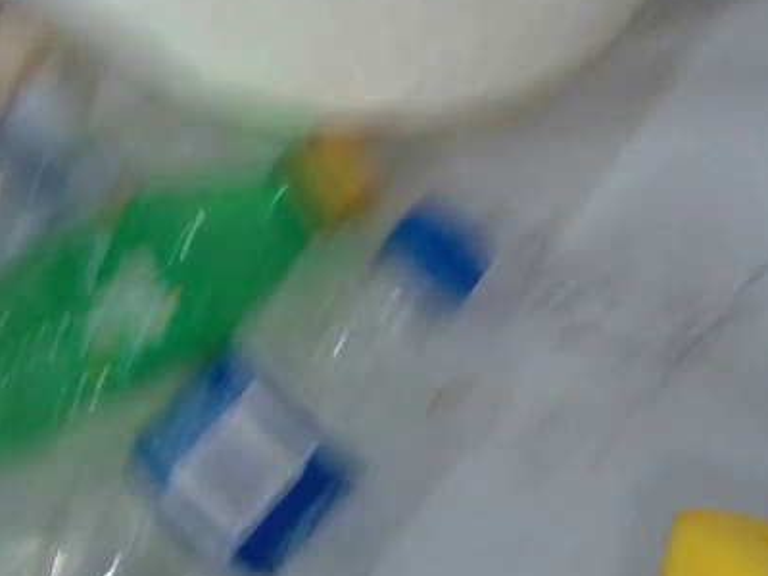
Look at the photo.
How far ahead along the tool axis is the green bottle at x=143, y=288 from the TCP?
Around 12.1 centimeters forward.
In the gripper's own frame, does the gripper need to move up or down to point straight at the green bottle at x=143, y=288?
Shift down.
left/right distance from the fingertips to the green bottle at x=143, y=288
Probably 4.7 centimeters left.
